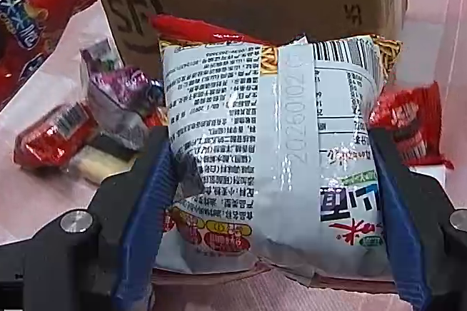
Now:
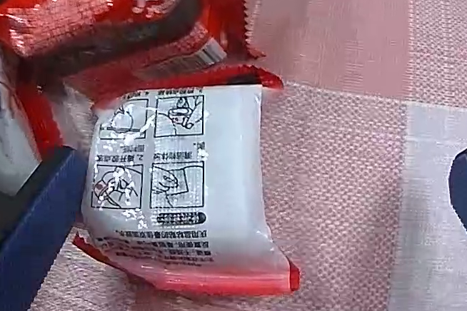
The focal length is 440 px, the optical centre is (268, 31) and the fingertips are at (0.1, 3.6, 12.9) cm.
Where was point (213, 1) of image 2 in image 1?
[426, 121]
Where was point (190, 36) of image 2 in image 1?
[413, 139]
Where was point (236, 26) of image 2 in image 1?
[434, 135]
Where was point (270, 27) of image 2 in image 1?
[446, 137]
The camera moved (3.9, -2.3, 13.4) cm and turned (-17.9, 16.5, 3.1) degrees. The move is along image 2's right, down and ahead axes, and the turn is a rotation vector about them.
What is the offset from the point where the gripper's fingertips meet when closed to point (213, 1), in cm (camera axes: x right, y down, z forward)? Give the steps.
Match in image 1: (426, 121)
Lens distortion: too large to triangulate
Depth ≈ 14.2 cm
Right of the camera = (x - centre x) × depth / focal length = (213 - 268) × 14.2 / 440 = -1.8 cm
Down from the camera = (y - centre y) × depth / focal length = (1 - 31) × 14.2 / 440 = -1.0 cm
Offset = (right, down, depth) - fingertips = (-1.8, -1.0, 14.2) - (0.1, 3.6, 12.9) = (-1.9, -4.6, 1.3) cm
Between the fingers? no
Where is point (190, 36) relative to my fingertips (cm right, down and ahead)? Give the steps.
Match in image 1: (413, 139)
Lens distortion: too large to triangulate
Depth ≈ 14.4 cm
Right of the camera = (x - centre x) × depth / focal length = (190 - 268) × 14.4 / 440 = -2.6 cm
Down from the camera = (y - centre y) × depth / focal length = (36 - 31) × 14.4 / 440 = 0.2 cm
Offset = (right, down, depth) - fingertips = (-2.6, 0.2, 14.4) - (0.1, 3.6, 12.9) = (-2.7, -3.4, 1.5) cm
Between the fingers? no
